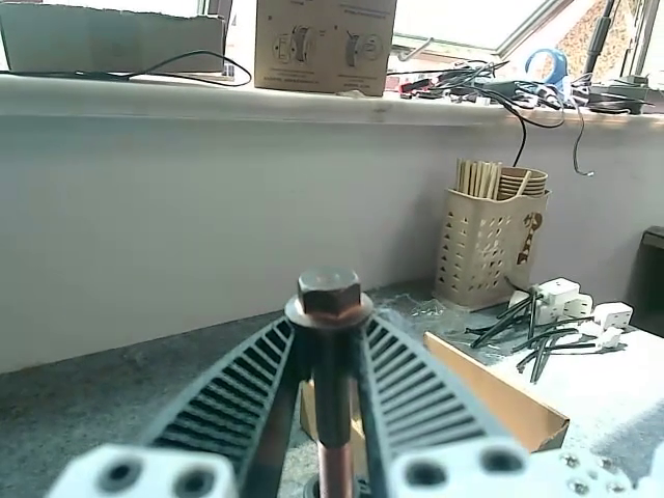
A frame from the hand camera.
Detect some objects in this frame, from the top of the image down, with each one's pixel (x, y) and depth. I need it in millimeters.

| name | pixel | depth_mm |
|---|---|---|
| brown cardboard box | [36, 37] | 380 |
| brown cardboard box | [319, 46] | 563 |
| black cable | [99, 76] | 415 |
| blue tape roll | [555, 77] | 846 |
| beige plastic basket | [483, 242] | 623 |
| white power plug | [558, 292] | 613 |
| white power plug | [518, 296] | 628 |
| white power plug | [580, 307] | 604 |
| white power plug | [616, 314] | 608 |
| white power plug | [547, 314] | 597 |
| white power plug | [588, 328] | 585 |
| white power plug | [610, 338] | 563 |
| open cardboard box | [537, 426] | 369 |

